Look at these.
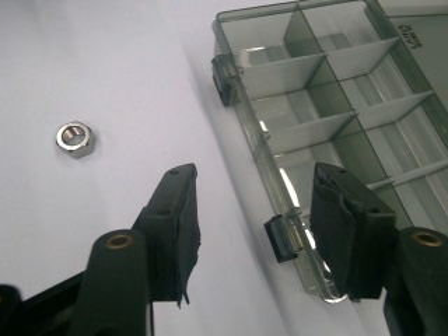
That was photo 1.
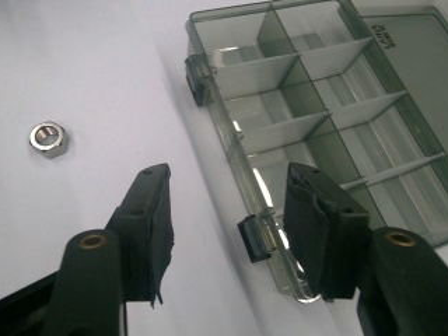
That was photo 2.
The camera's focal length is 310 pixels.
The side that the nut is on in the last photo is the left.
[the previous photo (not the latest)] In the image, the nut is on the left.
